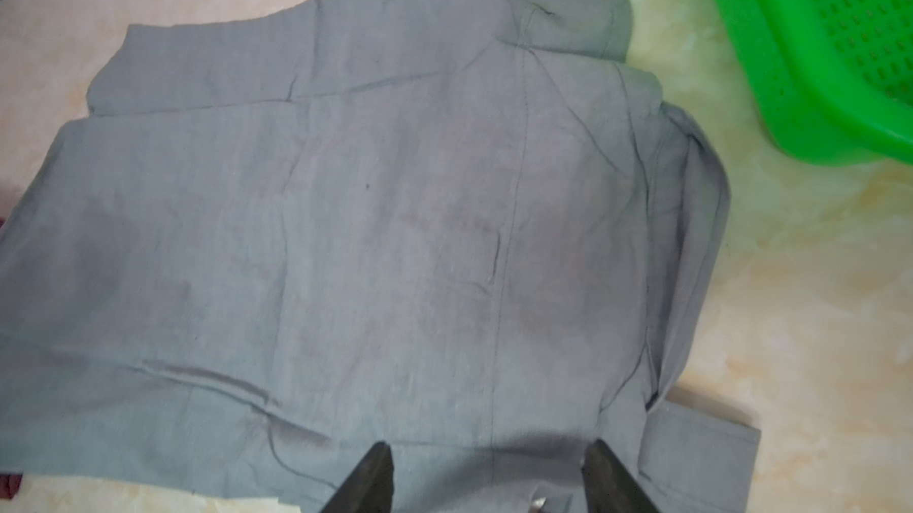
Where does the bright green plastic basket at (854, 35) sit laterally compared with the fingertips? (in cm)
right by 22.5cm
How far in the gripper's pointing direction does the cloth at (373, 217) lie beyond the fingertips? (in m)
0.205m
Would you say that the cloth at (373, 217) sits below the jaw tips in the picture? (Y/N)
N
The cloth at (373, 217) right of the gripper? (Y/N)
N
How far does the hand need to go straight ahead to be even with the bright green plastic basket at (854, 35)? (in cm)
17.7cm
